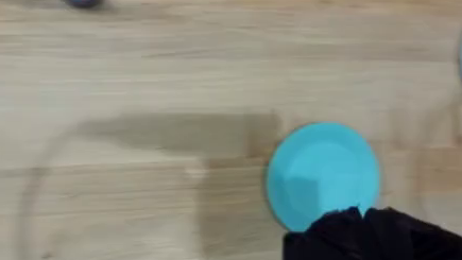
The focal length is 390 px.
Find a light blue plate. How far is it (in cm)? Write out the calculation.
Location: (323, 179)
Opposite edges: (266, 190), (375, 157)
Size in pixels = √((375 − 266)² + (190 − 157)²) = 114 px
Actual size ≈ 11.5 cm
Depth = focal length × actual size ÷ size in pixels = 390 × 11.5 ÷ 114 = 39.3 cm
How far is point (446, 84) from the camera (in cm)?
40.7
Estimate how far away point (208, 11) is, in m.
0.35
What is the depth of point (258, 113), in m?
0.36
